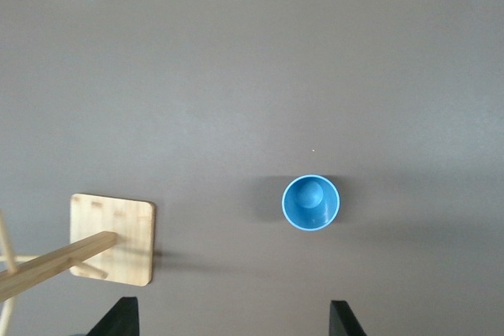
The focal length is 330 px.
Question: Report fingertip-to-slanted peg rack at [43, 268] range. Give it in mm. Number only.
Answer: 372

